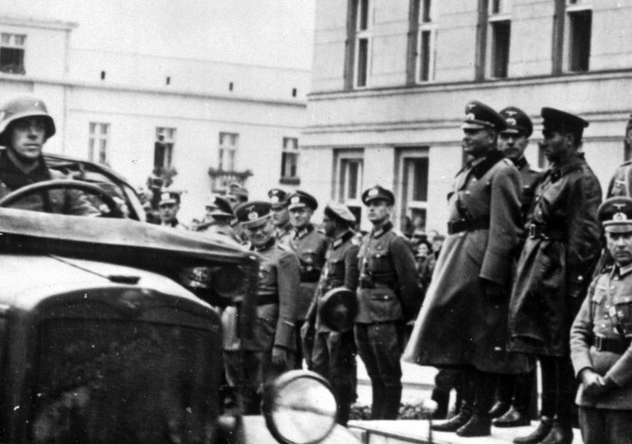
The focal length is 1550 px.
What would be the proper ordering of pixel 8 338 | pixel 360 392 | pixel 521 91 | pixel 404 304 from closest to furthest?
pixel 8 338
pixel 404 304
pixel 360 392
pixel 521 91

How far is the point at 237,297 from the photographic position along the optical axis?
6079mm

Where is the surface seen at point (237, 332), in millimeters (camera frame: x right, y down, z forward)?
(-315, 444, 6247)

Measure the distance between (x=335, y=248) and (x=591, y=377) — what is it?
667cm

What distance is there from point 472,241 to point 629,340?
181cm

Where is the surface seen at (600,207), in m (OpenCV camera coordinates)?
(1.55, -0.08, 8.36)

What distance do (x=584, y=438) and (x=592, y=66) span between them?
56.0ft

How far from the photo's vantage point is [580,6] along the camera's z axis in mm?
24790

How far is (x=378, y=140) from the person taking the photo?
29704mm

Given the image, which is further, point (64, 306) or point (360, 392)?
point (360, 392)

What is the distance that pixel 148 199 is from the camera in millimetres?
17515

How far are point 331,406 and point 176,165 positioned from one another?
1053 inches

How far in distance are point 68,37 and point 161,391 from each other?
16.5 meters

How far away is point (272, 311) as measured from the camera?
1393cm

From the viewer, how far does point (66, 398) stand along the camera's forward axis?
514 centimetres

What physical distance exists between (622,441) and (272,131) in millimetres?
26351

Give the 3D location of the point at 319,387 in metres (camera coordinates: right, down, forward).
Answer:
(0.02, 0.60, 5.69)

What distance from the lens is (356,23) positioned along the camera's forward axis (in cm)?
3015

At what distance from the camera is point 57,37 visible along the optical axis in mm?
21237

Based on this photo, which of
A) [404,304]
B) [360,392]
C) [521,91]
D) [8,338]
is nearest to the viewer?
[8,338]

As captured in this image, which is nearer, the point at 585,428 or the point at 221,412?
the point at 221,412

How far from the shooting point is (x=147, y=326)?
5261 mm

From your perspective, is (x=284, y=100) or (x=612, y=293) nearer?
(x=612, y=293)
